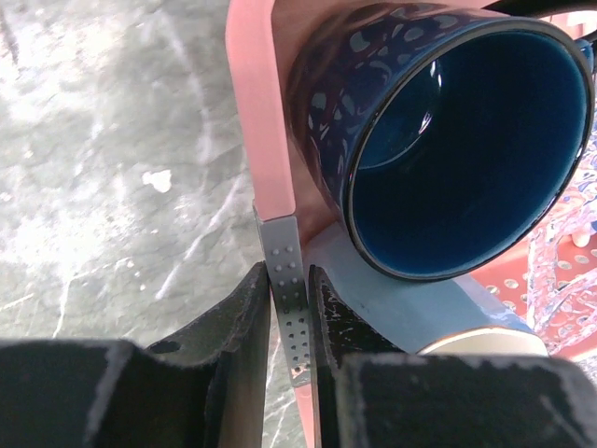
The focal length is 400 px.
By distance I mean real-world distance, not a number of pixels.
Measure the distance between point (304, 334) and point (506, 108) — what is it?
0.115 meters

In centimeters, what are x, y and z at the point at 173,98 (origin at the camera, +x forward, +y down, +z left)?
(17.5, -5.4, 5.4)

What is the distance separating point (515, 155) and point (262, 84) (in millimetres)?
106

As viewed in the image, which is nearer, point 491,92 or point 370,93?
point 370,93

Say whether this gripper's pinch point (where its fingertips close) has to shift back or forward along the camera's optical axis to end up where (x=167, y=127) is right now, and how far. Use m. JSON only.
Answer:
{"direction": "forward", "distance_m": 0.031}

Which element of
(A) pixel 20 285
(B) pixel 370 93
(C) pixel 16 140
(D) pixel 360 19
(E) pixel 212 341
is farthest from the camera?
(A) pixel 20 285

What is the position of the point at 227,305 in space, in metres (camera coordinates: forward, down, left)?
(0.101, 0.020, 0.018)

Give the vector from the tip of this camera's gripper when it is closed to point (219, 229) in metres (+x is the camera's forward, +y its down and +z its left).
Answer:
(0.062, -0.016, 0.039)

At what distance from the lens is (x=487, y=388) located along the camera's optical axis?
32mm

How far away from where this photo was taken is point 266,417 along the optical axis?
298 mm

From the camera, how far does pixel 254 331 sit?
0.289 feet

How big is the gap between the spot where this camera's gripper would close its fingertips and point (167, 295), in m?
0.103

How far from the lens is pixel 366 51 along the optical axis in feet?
0.392

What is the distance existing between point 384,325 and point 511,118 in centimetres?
9.2

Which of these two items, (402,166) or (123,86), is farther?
(402,166)

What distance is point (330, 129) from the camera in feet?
0.400

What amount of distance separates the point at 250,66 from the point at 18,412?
0.082 m

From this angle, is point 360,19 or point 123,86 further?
point 123,86

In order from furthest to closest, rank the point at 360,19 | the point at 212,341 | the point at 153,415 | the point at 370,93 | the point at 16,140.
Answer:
1. the point at 16,140
2. the point at 360,19
3. the point at 370,93
4. the point at 212,341
5. the point at 153,415

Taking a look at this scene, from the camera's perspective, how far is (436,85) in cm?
18.0

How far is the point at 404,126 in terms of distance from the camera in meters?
0.188

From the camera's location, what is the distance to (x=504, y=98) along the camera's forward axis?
152mm

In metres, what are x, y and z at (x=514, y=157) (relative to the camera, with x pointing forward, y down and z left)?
(0.151, -0.025, -0.083)

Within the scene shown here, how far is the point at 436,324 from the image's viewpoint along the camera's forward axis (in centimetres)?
13.5

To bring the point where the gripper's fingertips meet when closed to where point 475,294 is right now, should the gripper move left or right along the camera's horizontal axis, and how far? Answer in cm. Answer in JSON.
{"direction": "right", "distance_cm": 6.7}

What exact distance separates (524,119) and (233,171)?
0.127 m

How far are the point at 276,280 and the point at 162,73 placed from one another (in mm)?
103
